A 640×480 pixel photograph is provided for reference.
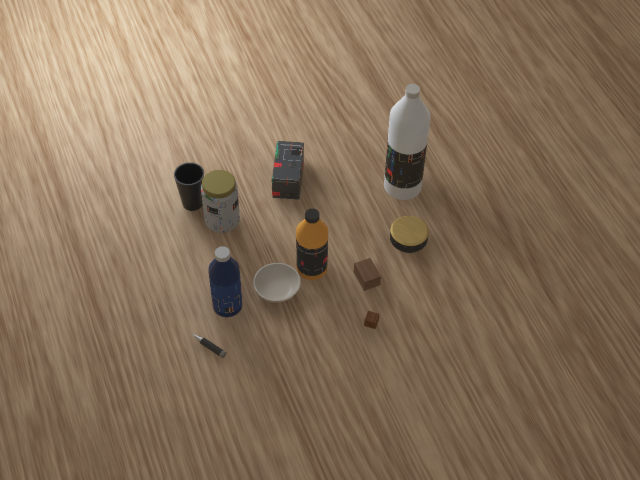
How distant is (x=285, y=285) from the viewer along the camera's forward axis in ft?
7.68

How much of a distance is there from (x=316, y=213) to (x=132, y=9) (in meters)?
1.00

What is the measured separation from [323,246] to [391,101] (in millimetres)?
577

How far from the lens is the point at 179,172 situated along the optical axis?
243.0 centimetres

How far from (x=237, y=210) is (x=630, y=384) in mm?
914

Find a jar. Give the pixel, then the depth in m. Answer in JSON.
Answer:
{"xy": [220, 201], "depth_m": 2.344}

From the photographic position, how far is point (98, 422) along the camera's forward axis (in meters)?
2.14

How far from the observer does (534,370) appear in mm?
2221

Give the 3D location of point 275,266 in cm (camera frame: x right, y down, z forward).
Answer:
(-9.7, 5.8, 235.3)

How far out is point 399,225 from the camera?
2.41 meters

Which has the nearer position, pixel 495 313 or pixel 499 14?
pixel 495 313

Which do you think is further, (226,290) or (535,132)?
(535,132)

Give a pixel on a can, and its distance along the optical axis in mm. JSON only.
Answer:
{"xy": [409, 234], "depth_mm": 2393}

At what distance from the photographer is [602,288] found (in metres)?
2.35

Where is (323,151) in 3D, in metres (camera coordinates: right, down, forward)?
(0.008, -0.212, 2.591)

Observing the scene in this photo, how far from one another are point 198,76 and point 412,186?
65.7cm

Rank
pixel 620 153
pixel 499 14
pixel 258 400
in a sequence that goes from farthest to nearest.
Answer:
pixel 499 14 → pixel 620 153 → pixel 258 400

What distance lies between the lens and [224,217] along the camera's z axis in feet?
7.84

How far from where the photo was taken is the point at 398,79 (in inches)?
108.09
